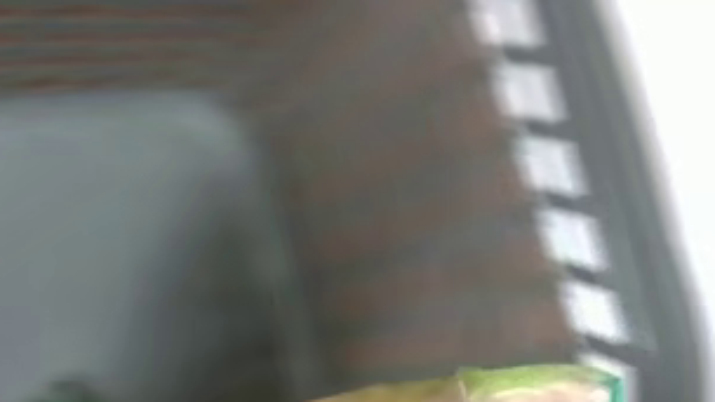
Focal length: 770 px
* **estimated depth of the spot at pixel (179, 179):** 18 inches
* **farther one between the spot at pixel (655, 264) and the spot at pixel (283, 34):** the spot at pixel (283, 34)
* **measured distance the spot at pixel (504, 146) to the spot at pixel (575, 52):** 2 inches
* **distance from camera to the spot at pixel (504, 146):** 14 inches
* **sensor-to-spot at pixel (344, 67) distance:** 17 inches
